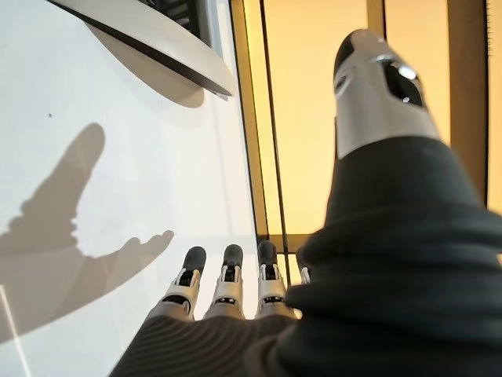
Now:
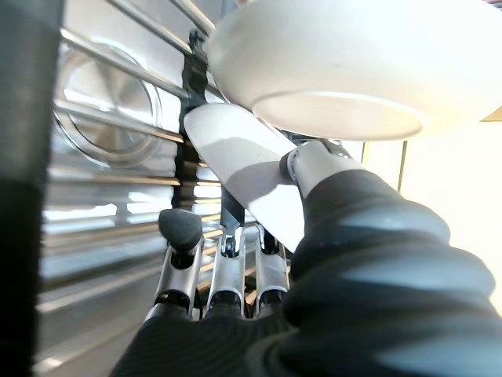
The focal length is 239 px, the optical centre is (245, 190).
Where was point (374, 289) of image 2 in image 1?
on the gripper
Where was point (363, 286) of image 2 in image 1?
on the gripper
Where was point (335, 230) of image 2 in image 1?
on the gripper
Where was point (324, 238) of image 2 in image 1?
on the gripper
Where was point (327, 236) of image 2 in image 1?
on the gripper
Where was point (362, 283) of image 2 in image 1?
on the gripper
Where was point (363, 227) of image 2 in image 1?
moved
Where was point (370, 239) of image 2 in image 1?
on the gripper
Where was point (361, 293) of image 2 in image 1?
on the gripper
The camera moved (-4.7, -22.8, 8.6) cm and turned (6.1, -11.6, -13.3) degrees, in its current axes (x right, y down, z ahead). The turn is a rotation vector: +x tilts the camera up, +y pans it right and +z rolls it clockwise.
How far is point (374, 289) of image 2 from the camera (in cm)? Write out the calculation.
Same point in image 1: it moves with the camera, so can't triangulate
Depth ~ 4.5 cm
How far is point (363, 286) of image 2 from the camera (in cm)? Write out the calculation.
Same point in image 1: it moves with the camera, so can't triangulate
Depth ~ 4.6 cm
